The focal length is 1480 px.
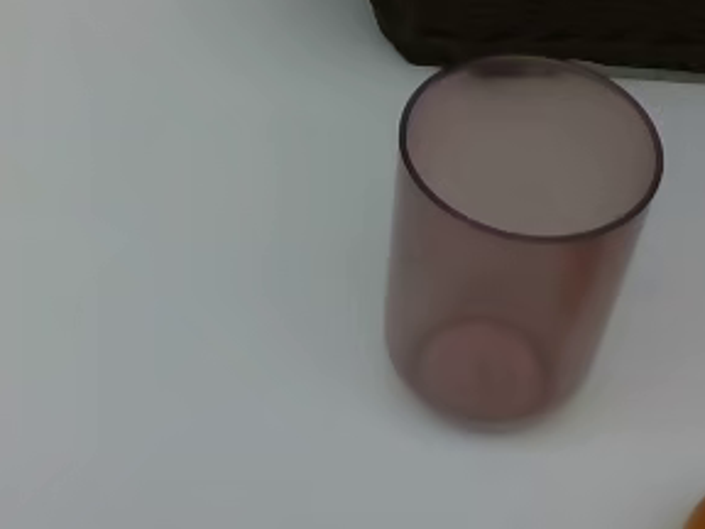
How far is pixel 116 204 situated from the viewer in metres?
0.510

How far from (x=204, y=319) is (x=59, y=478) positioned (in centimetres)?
7.3

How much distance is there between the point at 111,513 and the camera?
0.433m

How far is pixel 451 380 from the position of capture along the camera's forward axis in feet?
1.438

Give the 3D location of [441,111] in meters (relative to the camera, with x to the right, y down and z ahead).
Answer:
(0.025, -0.043, 0.419)

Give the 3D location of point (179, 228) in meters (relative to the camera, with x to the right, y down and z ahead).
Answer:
(-0.059, -0.012, 0.504)

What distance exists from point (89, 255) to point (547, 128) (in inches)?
6.36

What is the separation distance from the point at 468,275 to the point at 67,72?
0.217m

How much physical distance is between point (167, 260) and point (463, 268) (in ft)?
0.443

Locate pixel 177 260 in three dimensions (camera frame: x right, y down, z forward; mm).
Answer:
(-59, -1, 496)

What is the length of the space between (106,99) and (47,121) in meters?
0.024

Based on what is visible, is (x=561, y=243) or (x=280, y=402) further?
(x=280, y=402)

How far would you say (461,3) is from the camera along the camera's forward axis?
52.4cm

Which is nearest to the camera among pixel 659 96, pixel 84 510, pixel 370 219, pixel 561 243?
pixel 561 243

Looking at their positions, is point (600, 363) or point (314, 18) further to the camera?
point (314, 18)

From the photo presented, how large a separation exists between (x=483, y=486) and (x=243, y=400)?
0.078 m

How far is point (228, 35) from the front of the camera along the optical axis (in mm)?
569

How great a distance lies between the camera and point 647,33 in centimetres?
53.7

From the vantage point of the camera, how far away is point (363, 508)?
43.9 centimetres

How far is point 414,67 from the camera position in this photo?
0.564 metres

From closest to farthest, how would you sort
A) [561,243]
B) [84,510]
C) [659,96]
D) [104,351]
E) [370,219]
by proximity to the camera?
[561,243]
[84,510]
[104,351]
[370,219]
[659,96]

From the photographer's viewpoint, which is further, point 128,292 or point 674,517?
point 128,292

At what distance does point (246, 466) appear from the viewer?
0.446 m
